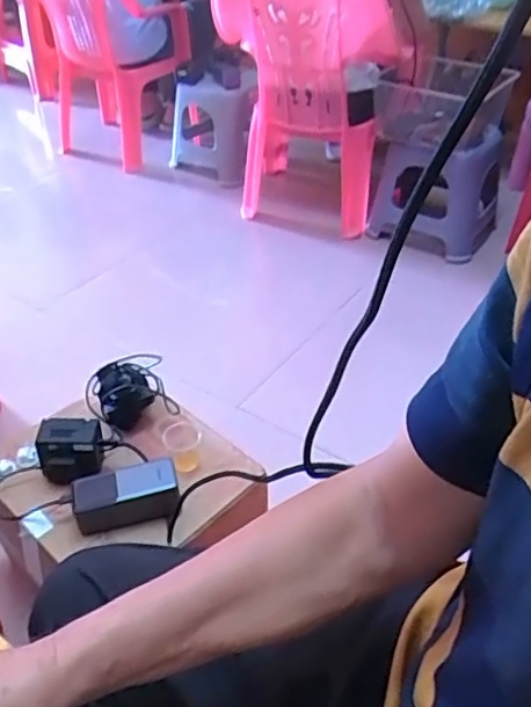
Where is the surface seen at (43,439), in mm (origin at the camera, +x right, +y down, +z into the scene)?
(-285, 110, 848)

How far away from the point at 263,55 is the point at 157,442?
1.10 m

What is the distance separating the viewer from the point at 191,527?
83.5 centimetres

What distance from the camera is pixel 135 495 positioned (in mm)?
812

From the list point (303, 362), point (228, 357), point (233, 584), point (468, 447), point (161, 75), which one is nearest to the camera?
point (468, 447)

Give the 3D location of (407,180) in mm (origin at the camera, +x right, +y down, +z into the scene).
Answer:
(406, -495, 1847)

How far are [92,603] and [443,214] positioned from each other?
1382 millimetres

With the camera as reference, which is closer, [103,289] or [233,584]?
[233,584]

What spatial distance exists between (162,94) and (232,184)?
0.56 m

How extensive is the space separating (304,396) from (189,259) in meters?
0.58

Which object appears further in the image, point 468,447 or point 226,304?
point 226,304

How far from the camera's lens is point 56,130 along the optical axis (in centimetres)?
256.2

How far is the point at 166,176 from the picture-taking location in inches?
86.63

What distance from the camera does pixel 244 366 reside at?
160.1cm

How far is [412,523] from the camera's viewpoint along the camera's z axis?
0.40 meters

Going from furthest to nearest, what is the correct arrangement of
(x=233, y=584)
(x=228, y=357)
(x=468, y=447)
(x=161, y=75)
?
(x=161, y=75)
(x=228, y=357)
(x=233, y=584)
(x=468, y=447)

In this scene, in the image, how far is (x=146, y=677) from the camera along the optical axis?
1.309 ft

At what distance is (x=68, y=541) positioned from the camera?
837 millimetres

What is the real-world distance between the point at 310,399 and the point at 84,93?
1.82m

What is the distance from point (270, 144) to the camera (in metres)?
2.10

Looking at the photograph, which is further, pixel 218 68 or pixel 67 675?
pixel 218 68

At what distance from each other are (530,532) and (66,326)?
1392 millimetres

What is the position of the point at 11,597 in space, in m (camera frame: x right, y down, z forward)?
(-0.409, 0.392, 1.073)
